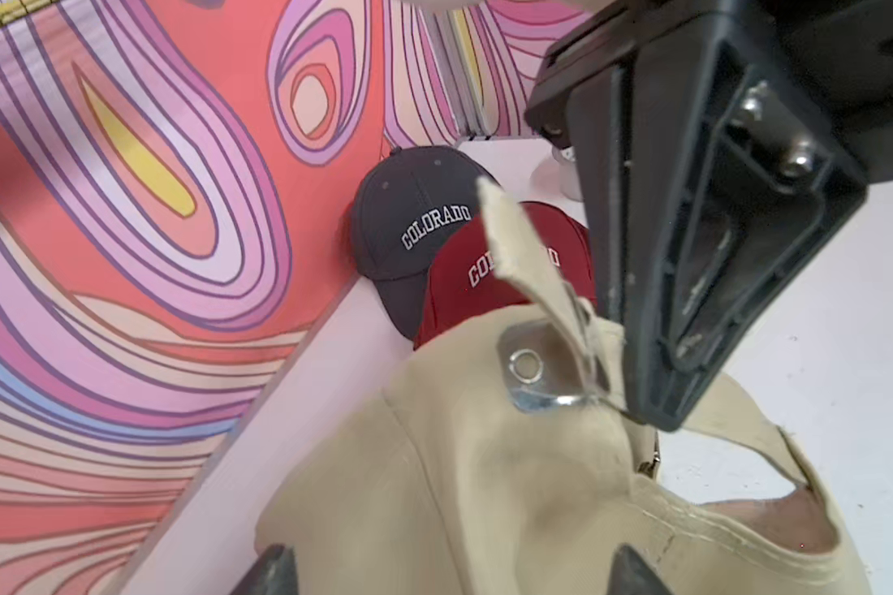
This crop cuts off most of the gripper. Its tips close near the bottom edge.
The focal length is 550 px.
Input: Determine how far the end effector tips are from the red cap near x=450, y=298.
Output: 38.2 centimetres from the fingertips.
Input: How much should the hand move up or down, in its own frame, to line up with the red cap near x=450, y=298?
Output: The gripper should go 14.9 centimetres down.
